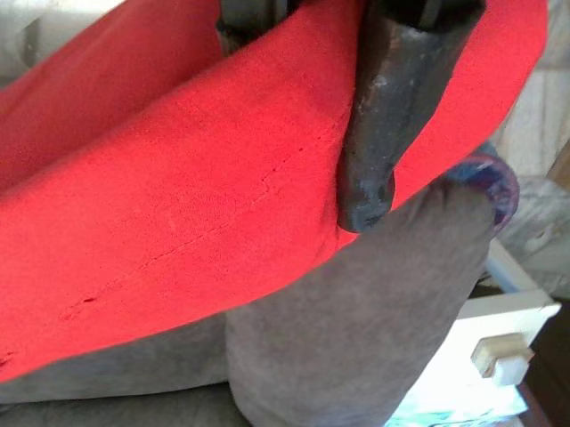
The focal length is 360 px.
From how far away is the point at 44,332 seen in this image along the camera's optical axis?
0.08 metres

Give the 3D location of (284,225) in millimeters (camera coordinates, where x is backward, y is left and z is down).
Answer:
(-74, 1, 3)

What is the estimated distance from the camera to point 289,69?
0.185 ft

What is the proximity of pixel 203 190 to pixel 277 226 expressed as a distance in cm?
1.8

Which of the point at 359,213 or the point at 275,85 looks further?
the point at 359,213

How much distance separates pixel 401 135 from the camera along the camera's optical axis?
0.06 meters

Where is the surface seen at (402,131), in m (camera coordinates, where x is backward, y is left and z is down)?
(-0.060, -0.019, -0.014)

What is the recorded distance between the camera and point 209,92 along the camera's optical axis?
0.186 feet

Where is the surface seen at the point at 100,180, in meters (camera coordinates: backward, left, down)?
(-0.060, 0.031, -0.005)

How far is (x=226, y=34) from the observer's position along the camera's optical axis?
0.06 m

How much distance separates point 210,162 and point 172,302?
0.04 m

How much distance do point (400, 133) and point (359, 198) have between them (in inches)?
0.75

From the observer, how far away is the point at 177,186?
6.0 cm

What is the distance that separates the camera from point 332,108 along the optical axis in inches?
2.37

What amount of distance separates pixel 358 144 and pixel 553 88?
3.568 feet

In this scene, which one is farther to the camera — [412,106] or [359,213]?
[359,213]

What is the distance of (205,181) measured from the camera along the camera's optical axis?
6.1cm

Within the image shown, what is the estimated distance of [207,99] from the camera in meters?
0.06
